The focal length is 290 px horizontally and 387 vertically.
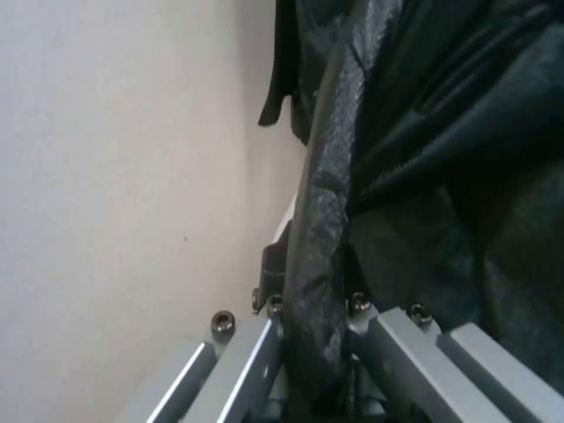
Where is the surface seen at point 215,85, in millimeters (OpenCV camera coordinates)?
(-71, -105, 310)

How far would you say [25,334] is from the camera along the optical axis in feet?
1.071

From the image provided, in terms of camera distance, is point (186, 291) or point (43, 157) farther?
point (186, 291)

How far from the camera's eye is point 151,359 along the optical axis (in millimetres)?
406

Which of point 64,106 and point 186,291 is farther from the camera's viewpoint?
point 186,291

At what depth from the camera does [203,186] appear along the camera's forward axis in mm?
345

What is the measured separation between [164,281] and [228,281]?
0.277 feet

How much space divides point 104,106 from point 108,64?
3.0 cm

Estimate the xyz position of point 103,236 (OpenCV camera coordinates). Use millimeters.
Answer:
(-199, 19, 321)

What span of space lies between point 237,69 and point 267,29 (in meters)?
0.046

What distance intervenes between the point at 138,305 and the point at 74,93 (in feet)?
0.663

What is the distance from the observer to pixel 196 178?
1.109ft

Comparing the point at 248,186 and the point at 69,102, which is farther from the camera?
the point at 248,186

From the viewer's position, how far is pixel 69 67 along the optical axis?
0.257m

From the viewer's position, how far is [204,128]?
321 mm

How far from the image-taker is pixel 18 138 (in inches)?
10.30

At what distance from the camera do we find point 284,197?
393 millimetres

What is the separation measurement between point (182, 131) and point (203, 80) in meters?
0.047

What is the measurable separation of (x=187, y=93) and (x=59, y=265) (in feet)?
0.658

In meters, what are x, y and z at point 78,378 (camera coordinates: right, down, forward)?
(-0.266, 0.162, 0.374)

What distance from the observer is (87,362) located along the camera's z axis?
370 millimetres
